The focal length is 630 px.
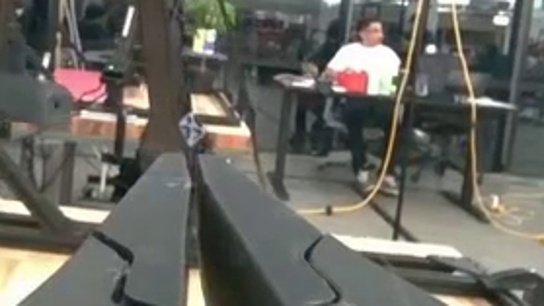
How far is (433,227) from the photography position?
3.963m

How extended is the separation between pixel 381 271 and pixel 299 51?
14.452 ft

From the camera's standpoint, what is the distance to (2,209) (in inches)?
31.45

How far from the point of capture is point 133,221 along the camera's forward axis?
0.260 ft

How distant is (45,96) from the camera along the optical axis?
0.389m

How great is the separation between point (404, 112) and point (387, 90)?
0.156 metres

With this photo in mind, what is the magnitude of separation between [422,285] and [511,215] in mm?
3776

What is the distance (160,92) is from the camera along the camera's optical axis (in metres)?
0.686

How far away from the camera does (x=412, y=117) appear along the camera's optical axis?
12.819 ft

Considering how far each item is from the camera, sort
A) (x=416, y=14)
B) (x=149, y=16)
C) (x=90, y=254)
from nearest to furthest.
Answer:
(x=90, y=254) < (x=149, y=16) < (x=416, y=14)

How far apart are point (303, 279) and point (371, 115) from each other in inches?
153.18

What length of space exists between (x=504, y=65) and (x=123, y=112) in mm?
3607

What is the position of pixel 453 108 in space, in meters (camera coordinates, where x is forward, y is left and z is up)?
(3.911, -1.017, 0.272)

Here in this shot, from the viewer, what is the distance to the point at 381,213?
3.900 m

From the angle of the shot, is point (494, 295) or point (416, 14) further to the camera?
point (416, 14)

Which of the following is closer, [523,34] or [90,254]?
[90,254]

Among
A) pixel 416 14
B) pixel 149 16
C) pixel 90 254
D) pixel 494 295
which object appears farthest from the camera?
pixel 416 14

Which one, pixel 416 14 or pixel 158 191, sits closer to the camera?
pixel 158 191

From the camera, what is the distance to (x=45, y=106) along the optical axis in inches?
15.32

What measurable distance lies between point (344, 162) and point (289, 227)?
4.136 meters

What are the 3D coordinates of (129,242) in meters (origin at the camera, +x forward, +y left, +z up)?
(0.074, 0.017, -0.010)

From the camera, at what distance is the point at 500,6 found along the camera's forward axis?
4656mm

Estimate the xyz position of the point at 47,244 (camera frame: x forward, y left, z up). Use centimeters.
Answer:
(73.9, 26.7, -11.1)
